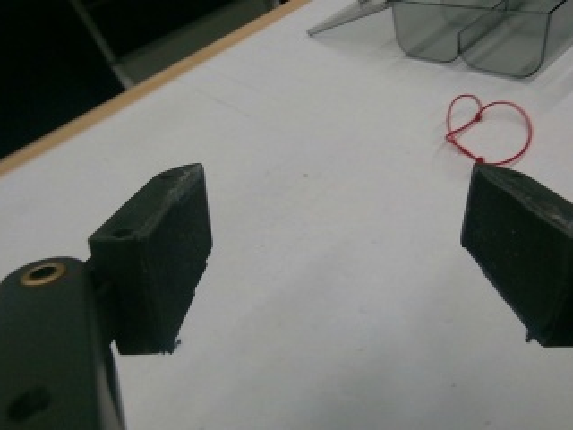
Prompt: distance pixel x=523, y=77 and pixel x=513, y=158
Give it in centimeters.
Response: It comes to 8.6 cm.

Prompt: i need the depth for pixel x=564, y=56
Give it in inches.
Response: Depth: 9.9 in.

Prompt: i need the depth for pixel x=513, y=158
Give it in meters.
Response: Approximately 0.203 m.

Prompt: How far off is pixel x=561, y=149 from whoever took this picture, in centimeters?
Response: 19.7 cm from the camera.

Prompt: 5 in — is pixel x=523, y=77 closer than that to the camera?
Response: No

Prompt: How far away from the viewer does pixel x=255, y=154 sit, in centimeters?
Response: Its depth is about 28.0 cm.

